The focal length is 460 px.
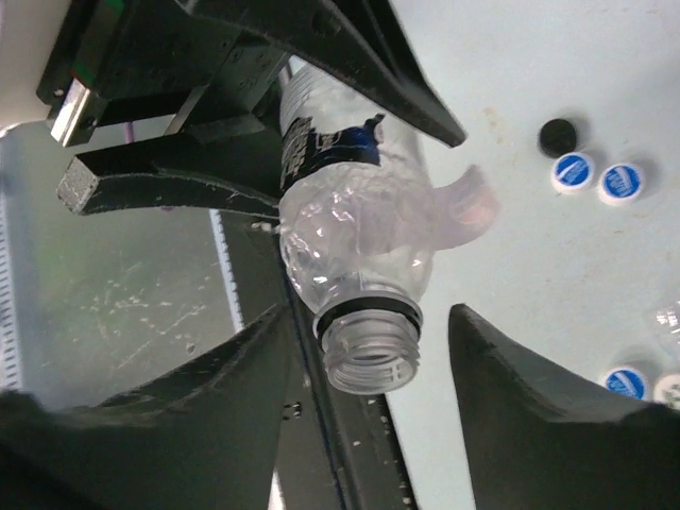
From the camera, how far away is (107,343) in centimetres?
54.4

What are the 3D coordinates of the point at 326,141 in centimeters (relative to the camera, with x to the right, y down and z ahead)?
(-0.4, -3.7, 15.0)

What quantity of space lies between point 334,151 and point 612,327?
11.14 inches

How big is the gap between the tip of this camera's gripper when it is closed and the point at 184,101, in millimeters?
103

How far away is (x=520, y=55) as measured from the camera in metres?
0.378

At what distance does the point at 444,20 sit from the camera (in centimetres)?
41.2

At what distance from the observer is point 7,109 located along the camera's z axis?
5.26 inches

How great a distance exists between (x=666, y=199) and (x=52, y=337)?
0.669 metres

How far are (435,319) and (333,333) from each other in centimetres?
27.4

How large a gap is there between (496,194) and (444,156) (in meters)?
0.058

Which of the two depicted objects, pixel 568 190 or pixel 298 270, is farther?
pixel 568 190

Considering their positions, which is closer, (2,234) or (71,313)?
(71,313)

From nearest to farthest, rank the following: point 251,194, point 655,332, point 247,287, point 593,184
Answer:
point 251,194, point 655,332, point 593,184, point 247,287

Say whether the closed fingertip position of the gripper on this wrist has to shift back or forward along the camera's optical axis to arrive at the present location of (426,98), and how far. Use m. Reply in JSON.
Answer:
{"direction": "forward", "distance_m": 0.025}

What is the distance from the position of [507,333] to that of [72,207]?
31.0 cm

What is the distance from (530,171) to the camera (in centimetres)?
36.2

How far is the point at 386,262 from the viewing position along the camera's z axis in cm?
13.0

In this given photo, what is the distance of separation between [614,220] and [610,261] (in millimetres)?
32

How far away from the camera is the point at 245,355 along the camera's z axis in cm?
9.9

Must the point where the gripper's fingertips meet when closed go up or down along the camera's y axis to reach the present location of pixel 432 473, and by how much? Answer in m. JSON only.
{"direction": "down", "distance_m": 0.161}

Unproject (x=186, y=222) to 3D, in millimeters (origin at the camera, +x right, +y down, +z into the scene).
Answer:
(-167, -35, 515)

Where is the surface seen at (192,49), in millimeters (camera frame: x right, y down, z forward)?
(-46, -64, 146)

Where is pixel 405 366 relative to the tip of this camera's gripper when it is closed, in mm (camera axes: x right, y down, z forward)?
(8, 11, -28)

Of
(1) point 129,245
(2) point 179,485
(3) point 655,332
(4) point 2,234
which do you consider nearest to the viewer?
(2) point 179,485

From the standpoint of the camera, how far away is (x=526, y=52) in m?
0.375

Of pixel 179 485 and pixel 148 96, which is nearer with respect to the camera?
pixel 179 485

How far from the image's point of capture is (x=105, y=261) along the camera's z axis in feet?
1.850
